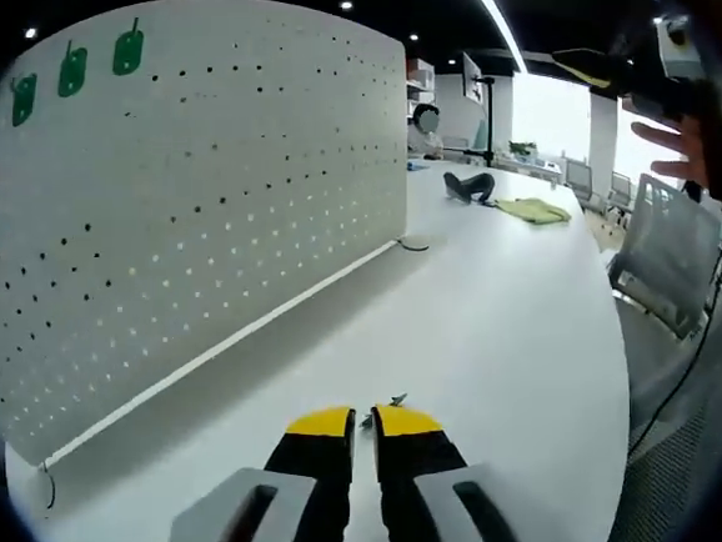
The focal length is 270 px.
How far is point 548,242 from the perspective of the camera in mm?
482

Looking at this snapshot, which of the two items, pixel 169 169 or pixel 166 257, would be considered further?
pixel 166 257

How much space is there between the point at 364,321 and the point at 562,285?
1.078 ft

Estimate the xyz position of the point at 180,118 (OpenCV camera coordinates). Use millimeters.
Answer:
(-148, -129, 153)

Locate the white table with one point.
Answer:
(502, 340)

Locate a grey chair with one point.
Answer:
(658, 252)

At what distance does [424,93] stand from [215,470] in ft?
16.992

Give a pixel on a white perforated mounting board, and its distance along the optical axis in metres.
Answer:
[202, 202], 0.199 metres

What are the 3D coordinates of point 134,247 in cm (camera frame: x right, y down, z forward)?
(-18.6, -2.2, 15.8)

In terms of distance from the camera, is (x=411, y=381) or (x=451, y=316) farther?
(x=451, y=316)

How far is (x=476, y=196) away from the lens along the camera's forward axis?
2.559 ft

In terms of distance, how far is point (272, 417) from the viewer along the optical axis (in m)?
0.188

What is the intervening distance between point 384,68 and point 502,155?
126.06 inches

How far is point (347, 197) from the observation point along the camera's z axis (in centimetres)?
34.5

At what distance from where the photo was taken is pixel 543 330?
25.8 centimetres

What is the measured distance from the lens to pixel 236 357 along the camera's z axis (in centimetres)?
24.7

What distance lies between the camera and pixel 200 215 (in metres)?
0.201

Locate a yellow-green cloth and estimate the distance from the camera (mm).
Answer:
(530,209), 674 mm

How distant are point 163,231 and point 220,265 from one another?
0.070 metres

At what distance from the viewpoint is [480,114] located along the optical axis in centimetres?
400.5

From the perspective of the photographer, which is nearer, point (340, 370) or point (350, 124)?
point (340, 370)

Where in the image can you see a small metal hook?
(397, 400)
